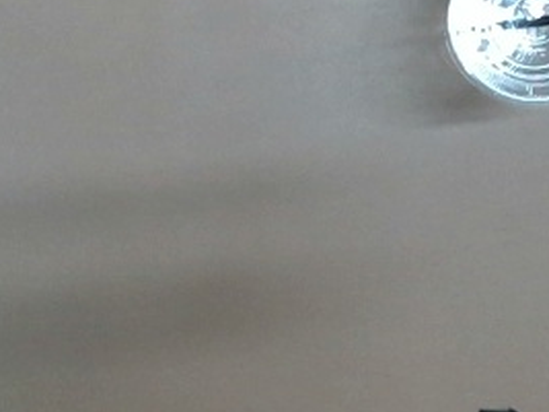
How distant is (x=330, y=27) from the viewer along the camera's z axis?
579 millimetres

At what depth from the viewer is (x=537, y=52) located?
17.39 inches

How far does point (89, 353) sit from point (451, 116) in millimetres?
329

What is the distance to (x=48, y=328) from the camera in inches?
24.72

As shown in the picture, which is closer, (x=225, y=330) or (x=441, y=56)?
(x=441, y=56)

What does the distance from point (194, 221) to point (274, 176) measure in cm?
7.0

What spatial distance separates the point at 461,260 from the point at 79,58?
0.32 meters

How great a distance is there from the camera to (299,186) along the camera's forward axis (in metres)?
0.60

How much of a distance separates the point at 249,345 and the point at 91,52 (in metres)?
0.25

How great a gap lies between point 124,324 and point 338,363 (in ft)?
0.54

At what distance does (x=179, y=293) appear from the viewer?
2.022ft

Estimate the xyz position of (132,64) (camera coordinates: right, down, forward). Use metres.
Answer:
(-0.106, -0.106, 0.594)

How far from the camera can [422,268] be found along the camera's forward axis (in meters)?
0.60

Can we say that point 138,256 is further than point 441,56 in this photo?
Yes

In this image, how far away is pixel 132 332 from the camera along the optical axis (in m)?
0.62

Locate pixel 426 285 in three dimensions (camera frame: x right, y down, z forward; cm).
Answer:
(11.4, 5.8, 60.2)

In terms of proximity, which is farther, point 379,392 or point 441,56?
point 379,392

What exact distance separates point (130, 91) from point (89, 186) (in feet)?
0.26

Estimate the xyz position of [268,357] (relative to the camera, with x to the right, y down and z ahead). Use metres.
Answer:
(-0.004, 0.114, 0.618)

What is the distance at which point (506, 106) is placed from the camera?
57.8cm

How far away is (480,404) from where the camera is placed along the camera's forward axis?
612 mm
